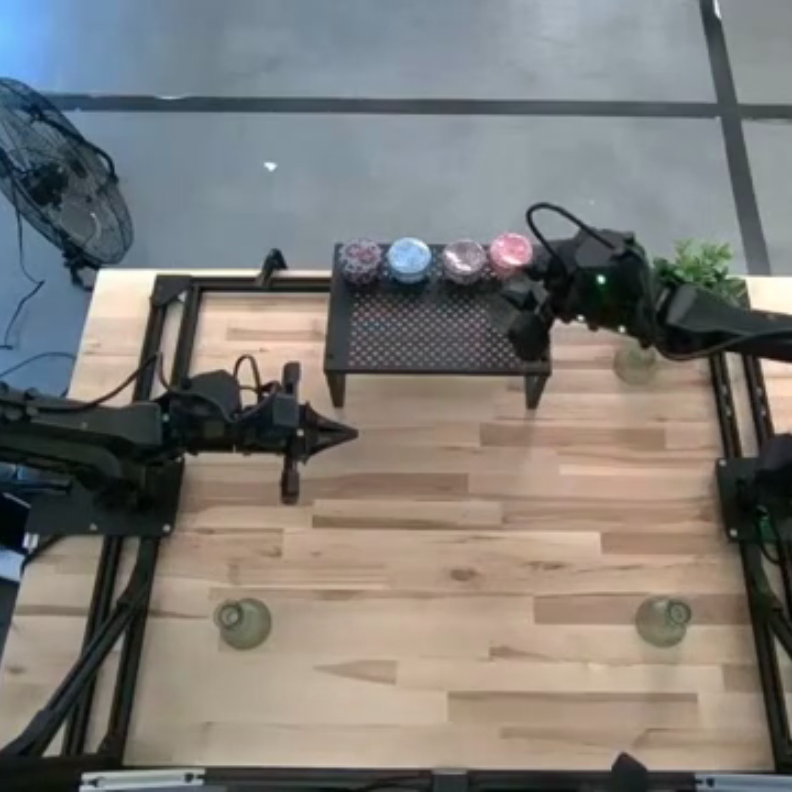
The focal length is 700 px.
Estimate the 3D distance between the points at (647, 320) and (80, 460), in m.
0.699
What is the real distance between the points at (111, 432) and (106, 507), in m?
0.191
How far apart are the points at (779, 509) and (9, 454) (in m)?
0.962
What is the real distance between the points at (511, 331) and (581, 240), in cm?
15.5
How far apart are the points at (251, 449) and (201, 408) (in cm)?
11.1
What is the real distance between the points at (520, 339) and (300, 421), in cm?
30.1
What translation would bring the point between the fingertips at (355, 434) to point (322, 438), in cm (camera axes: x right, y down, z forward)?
-3.9, 0.4, -2.8
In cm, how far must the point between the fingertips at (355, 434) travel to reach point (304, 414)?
7.2
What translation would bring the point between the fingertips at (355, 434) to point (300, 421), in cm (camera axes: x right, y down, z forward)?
-6.8, -1.9, -2.5
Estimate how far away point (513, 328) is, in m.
0.856
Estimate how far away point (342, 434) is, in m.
0.921
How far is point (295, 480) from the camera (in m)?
0.861
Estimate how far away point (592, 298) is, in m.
0.839
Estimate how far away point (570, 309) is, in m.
0.862
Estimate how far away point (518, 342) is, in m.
0.866
